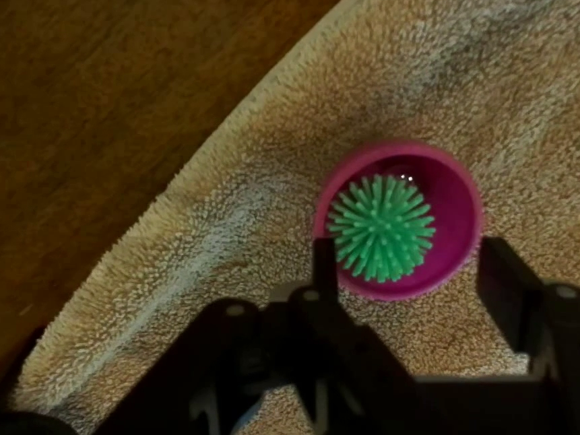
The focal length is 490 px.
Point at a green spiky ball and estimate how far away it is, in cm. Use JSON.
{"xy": [379, 219], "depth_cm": 17.0}
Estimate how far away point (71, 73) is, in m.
0.18
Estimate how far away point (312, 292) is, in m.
0.12
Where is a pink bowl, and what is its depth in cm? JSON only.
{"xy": [397, 159], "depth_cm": 17.2}
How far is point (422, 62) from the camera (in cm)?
17.6
